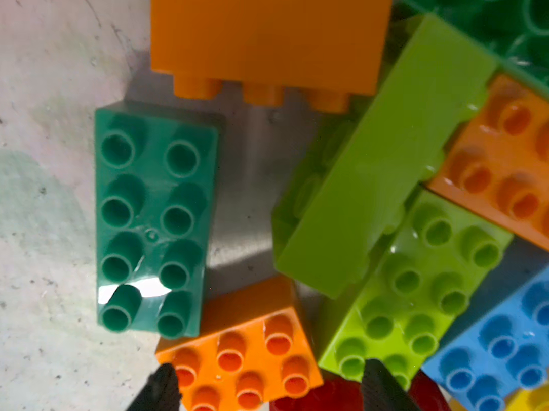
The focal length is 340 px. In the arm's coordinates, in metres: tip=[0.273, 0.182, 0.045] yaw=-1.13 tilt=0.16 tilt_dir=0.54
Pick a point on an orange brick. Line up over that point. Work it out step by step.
Orange brick: pixel (248, 363)
Going straight down, the gripper lands at: (264, 338)
Offset right in the image ≈ -0.005 m
Offset up in the image ≈ -0.011 m
Image right, in the arm's axes = (cos(yaw), sin(yaw)) = (cos(-1.13), sin(-1.13)) = (0.427, -0.904)
Image up, in the arm's axes = (-sin(yaw), cos(yaw)) = (0.904, 0.427)
Move = offset right * image right + offset up * image up = -0.005 * (0.427, -0.904) + (-0.011) * (0.904, 0.427) = (-0.012, 0.000) m
Target = tip + move = (0.273, 0.182) + (-0.012, 0.000) = (0.261, 0.182) m
Distance to move = sqrt((-0.012)^2 + 0.000^2) = 0.012 m
Lined up already (within 0.02 m)? 0.012 < 0.02, so yes
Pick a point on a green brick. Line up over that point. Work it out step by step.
Green brick: pixel (154, 143)
Going straight down, the gripper lands at: (264, 338)
Offset right in the image ≈ -0.029 m
Offset up in the image ≈ 0.058 m
Image right, in the arm's axes = (cos(yaw), sin(yaw)) = (cos(-1.13), sin(-1.13)) = (0.427, -0.904)
Image up, in the arm's axes = (-sin(yaw), cos(yaw)) = (0.904, 0.427)
Move = offset right * image right + offset up * image up = -0.029 * (0.427, -0.904) + 0.058 * (0.904, 0.427) = (0.040, 0.051) m
Target = tip + move = (0.273, 0.182) + (0.040, 0.051) = (0.313, 0.233) m
Distance to move = sqrt(0.040^2 + 0.051^2) = 0.065 m
Lined up already (within 0.02 m)? 0.065 >= 0.02, so no
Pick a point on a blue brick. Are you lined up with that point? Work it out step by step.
Blue brick: pixel (542, 302)
Going straight down, the gripper lands at: (264, 338)
Offset right in the image ≈ 0.082 m
Offset up in the image ≈ 0.015 m
Image right, in the arm's axes = (cos(yaw), sin(yaw)) = (cos(-1.13), sin(-1.13)) = (0.427, -0.904)
Image up, in the arm's axes = (-sin(yaw), cos(yaw)) = (0.904, 0.427)
Move = offset right * image right + offset up * image up = 0.082 * (0.427, -0.904) + 0.015 * (0.904, 0.427) = (0.049, -0.068) m
Target = tip + move = (0.273, 0.182) + (0.049, -0.068) = (0.322, 0.114) m
Distance to move = sqrt(0.049^2 + (-0.068)^2) = 0.084 m
Lined up (within 0.02 m)? 0.084 >= 0.02, so no
